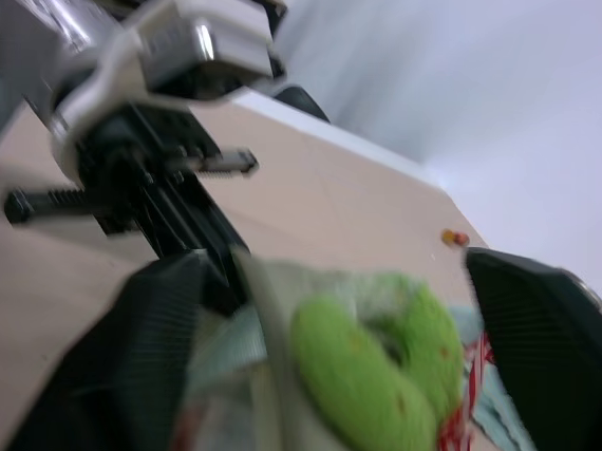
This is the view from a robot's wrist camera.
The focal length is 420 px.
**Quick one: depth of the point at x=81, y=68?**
18.6 cm, roughly.

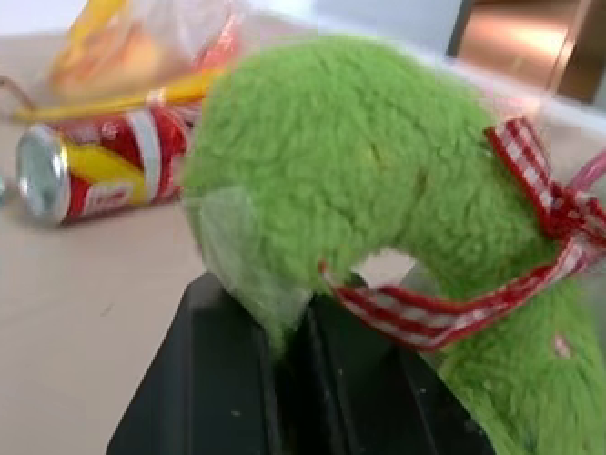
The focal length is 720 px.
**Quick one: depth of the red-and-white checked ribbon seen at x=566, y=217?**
9.3 cm, roughly.

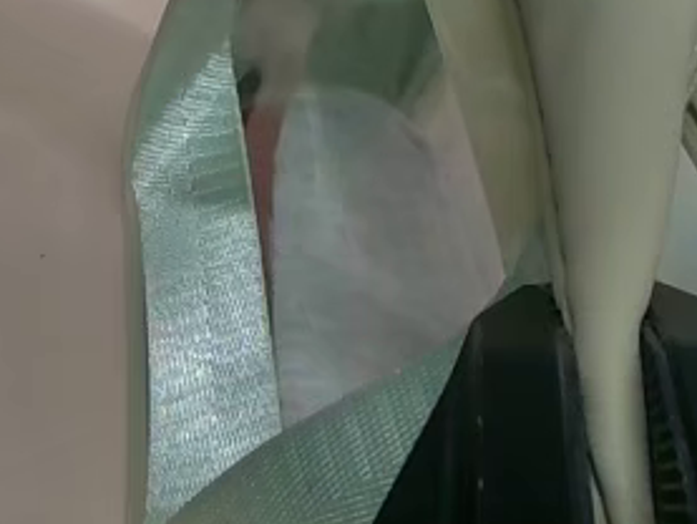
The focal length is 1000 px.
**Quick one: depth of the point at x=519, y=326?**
7.8 cm, roughly.

